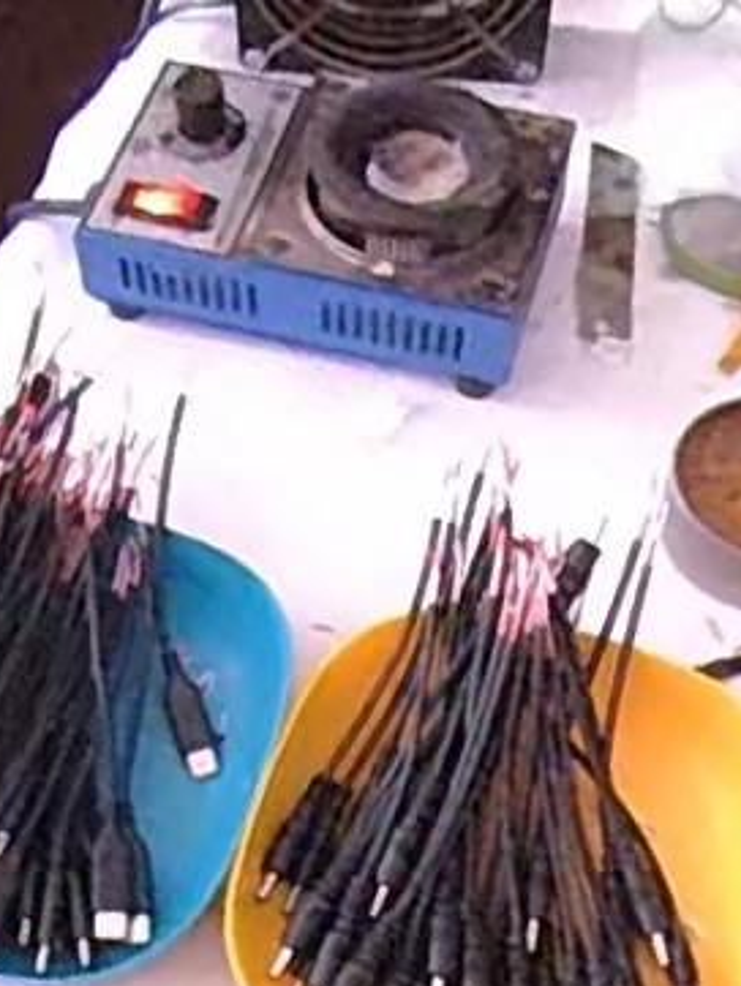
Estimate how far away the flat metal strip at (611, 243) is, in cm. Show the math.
Opposite edges: (608, 145), (596, 344)
True size ~ 7.2 cm
Size in pixels = sqrt((608 - 596)**2 + (344 - 145)**2) = 199 px
Focal length ~ 1590 px
Depth = focal length * true size / size in pixels = 1590 * 7.2 / 199 = 57.5 cm
